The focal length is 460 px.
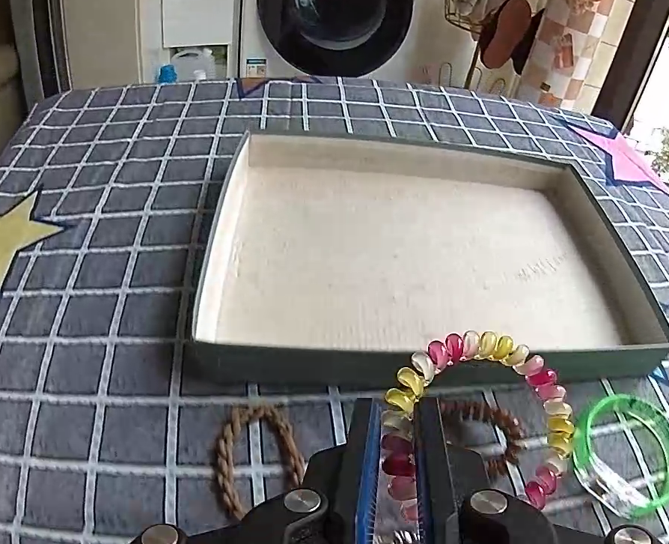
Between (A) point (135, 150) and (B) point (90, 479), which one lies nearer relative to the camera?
(B) point (90, 479)

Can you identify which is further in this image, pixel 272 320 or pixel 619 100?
pixel 619 100

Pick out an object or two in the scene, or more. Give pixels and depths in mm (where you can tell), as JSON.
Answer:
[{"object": "green tray", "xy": [319, 366], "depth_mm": 223}, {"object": "green bangle", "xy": [629, 459]}, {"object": "brown braided ring", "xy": [251, 455]}]

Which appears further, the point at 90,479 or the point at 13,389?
the point at 13,389

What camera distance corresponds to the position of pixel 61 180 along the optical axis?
1.165 ft

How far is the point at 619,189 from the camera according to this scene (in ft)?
1.387

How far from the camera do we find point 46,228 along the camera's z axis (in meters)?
0.312

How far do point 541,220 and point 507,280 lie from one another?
93 millimetres

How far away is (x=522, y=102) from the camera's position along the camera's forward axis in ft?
1.799

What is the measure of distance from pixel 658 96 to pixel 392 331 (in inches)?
51.30

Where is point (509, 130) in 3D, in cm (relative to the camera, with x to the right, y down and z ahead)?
(19.5, -16.4, 48.3)

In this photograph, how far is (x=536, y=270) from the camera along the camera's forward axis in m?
0.311

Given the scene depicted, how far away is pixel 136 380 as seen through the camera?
23.2cm

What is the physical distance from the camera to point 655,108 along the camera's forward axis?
1.053m

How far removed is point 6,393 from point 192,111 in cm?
33.5

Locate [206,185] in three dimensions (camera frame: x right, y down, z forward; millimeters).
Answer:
(-104, -69, 358)

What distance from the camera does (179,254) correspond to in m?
0.301

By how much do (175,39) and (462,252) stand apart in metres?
1.400
